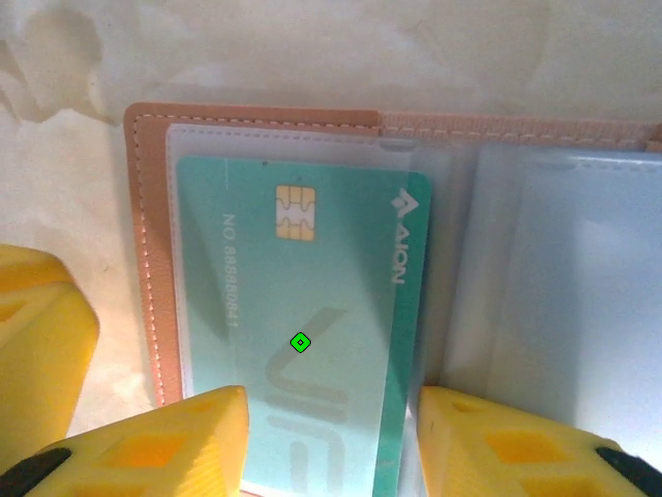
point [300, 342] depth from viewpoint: 0.092 metres
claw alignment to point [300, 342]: 0.008 metres left, 0.014 metres up
